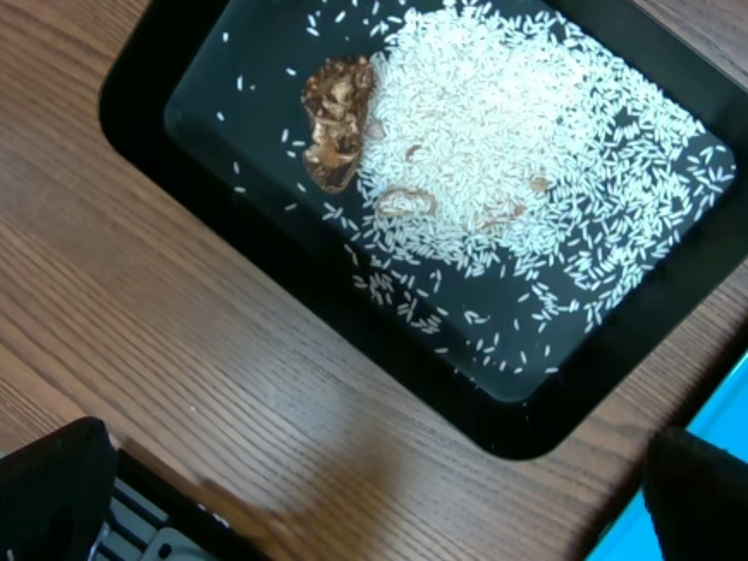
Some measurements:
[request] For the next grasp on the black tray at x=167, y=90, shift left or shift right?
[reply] Left.
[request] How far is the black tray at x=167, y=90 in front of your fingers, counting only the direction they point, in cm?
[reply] About 22.7 cm.
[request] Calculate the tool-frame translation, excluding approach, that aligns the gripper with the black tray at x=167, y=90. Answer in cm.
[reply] Left by 11.2 cm, up by 2.1 cm.
